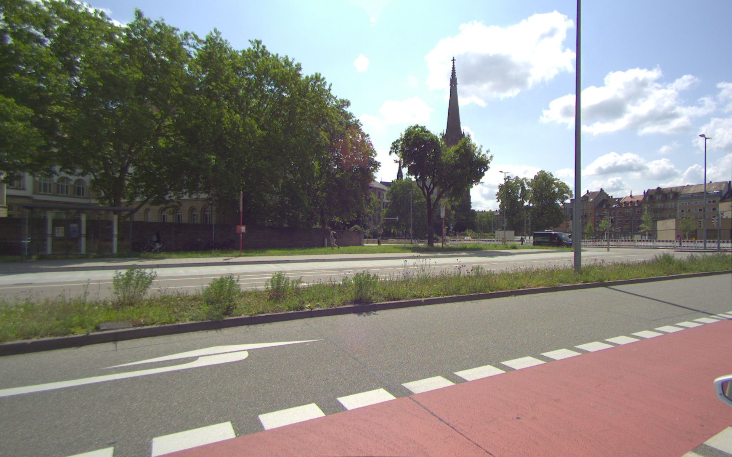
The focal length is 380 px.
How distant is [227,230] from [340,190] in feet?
43.6

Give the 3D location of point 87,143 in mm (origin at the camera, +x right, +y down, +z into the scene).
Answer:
(-18904, -5710, 25238)

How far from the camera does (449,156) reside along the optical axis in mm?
33598

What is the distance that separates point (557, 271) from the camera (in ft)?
36.5

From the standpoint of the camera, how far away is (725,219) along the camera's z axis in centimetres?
6047

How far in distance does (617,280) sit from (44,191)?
6864 cm

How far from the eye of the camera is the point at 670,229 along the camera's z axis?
63240mm

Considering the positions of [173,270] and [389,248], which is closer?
[173,270]

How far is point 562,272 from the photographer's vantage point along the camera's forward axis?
37.2 ft

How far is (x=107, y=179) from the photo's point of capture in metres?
26.7

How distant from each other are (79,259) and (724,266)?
27.6 metres

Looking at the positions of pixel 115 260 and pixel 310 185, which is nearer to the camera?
pixel 115 260

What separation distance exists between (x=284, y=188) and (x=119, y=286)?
3379 cm

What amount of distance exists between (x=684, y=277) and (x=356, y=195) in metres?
34.9

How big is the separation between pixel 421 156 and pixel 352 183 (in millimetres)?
13683

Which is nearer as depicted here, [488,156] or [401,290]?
[401,290]

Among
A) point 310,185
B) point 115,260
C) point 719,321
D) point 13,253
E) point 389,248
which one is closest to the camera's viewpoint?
point 719,321

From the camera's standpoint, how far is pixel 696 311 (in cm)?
726

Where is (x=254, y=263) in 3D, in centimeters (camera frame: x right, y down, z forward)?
(-553, 149, 1807)

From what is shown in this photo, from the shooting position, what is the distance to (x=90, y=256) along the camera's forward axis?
18.4 metres

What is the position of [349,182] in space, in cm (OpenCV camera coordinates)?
(-230, -574, 4572)

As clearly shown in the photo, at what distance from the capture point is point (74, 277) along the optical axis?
505 inches

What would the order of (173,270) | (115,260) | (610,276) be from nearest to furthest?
(610,276) → (173,270) → (115,260)
